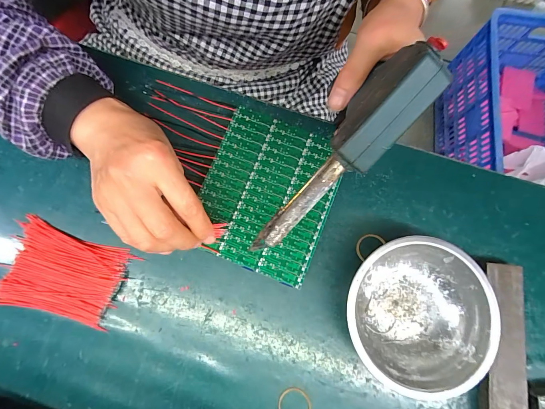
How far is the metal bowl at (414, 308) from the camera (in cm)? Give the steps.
Edge pixels: (423, 236), (423, 400)
Real span ≈ 14.9 cm
Span in the image = 400 − 236 = 164 px
Focal length ≈ 300 px
Depth = focal length × real span ÷ span in the image = 300 × 14.9 ÷ 164 = 27.3 cm
